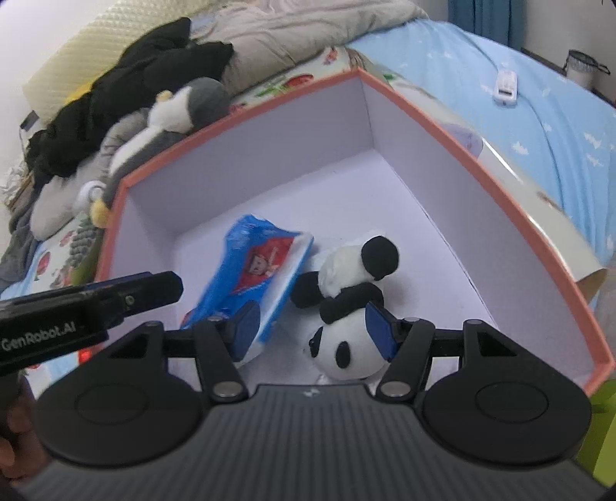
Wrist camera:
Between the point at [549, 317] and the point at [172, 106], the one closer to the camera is the point at [549, 317].
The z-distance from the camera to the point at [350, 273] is 0.213 m.
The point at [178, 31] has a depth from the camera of 0.658 m.
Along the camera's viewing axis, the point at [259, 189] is 0.364 m out.
